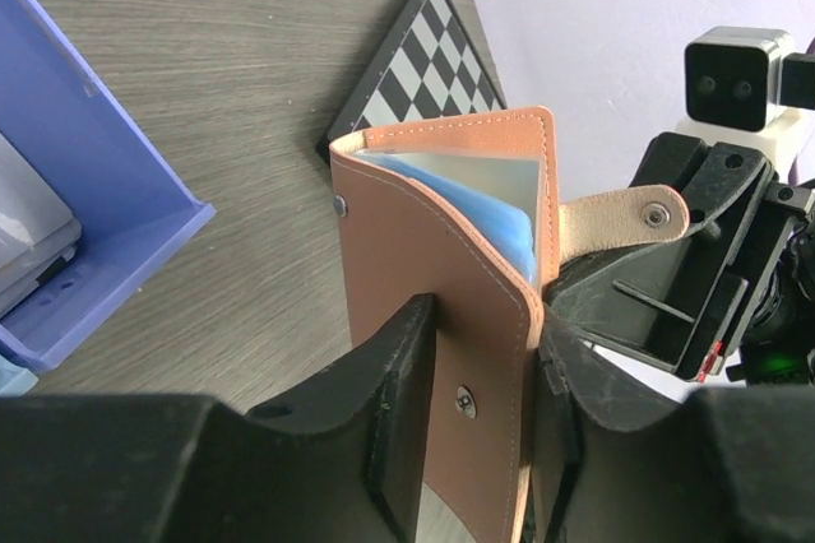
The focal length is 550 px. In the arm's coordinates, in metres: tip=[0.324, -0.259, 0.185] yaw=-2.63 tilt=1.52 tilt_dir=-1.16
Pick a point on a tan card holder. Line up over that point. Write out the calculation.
Tan card holder: pixel (420, 250)
Where the gripper would land: (105, 399)
Gap right in the image ≈ -0.021 m, ignoring height (the point only appears right of the landing spot because of the viewpoint)
Gap up in the image ≈ 0.008 m
Image right, in the arm's axes = (cos(yaw), sin(yaw)) = (cos(-2.63), sin(-2.63)) = (-0.872, -0.490)
Image up, in the arm's axes = (-sin(yaw), cos(yaw)) = (0.490, -0.872)
Move = gap right × image right + gap up × image up = -0.021 × (-0.872, -0.490) + 0.008 × (0.490, -0.872) = (0.022, 0.003) m
New position = tip + move = (0.324, -0.259) + (0.022, 0.003) = (0.346, -0.256) m
Length of the move = √(0.022² + 0.003²) = 0.022 m
Lined up already (within 0.02 m)? 0.022 ≥ 0.02, so no
